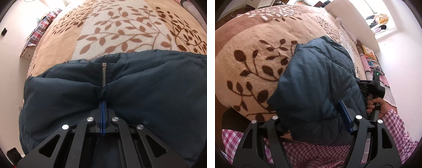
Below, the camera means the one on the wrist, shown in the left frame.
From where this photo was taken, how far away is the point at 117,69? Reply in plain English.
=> The range from the camera to the point at 117,69 is 10.4cm.
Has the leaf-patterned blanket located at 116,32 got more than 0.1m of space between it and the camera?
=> yes
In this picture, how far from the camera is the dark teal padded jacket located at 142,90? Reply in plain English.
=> The camera is separated from the dark teal padded jacket located at 142,90 by 8.0cm.
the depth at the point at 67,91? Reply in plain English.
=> The distance from the camera to the point at 67,91 is 9.7cm.
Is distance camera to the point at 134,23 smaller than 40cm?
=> yes
